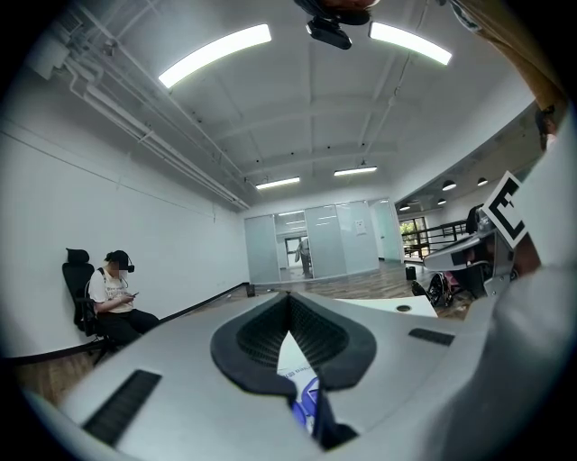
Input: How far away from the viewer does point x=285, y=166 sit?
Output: Looks like 385.1 cm.
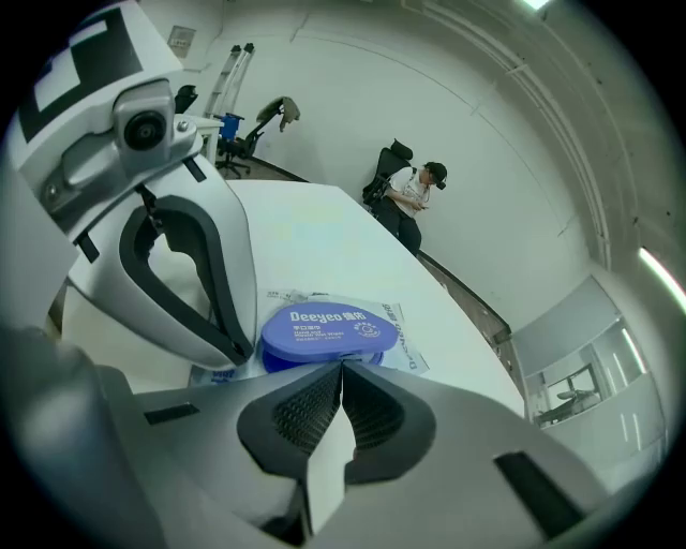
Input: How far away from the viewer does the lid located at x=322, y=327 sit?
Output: Looks like 13.5 cm.
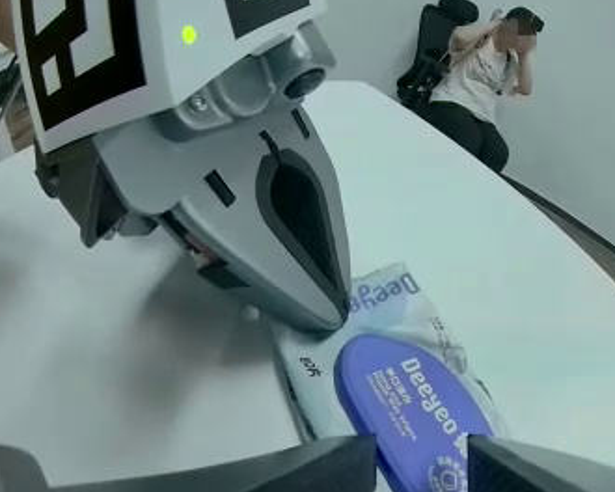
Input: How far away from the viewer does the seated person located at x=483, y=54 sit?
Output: Looks like 123.7 cm.
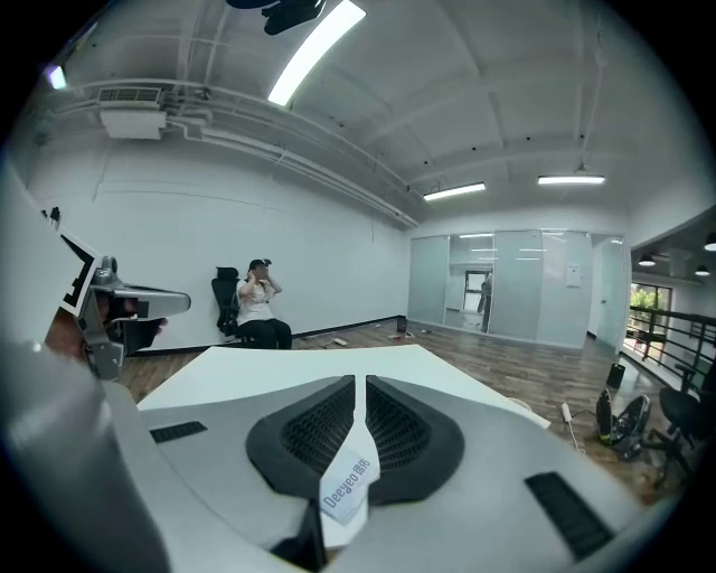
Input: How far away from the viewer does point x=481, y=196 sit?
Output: Looks like 323.2 cm.
